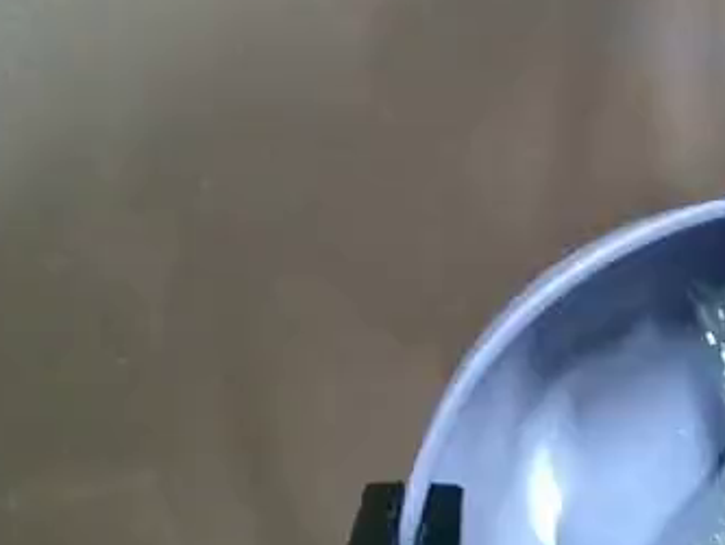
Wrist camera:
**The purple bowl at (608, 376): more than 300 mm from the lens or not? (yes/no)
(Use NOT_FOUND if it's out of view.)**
No.

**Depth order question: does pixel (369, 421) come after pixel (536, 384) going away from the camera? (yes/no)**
Yes.

